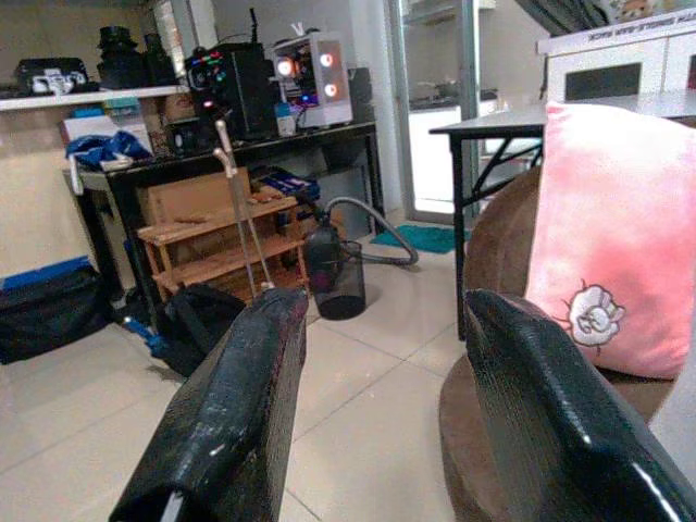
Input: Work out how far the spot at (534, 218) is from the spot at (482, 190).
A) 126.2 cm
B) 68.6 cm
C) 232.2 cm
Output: B)
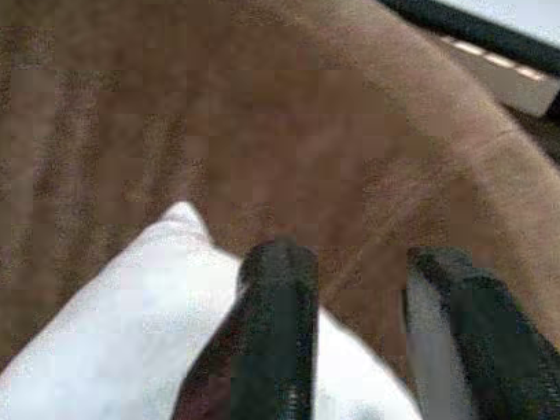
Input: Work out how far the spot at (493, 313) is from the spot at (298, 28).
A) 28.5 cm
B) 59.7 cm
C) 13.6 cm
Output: A)
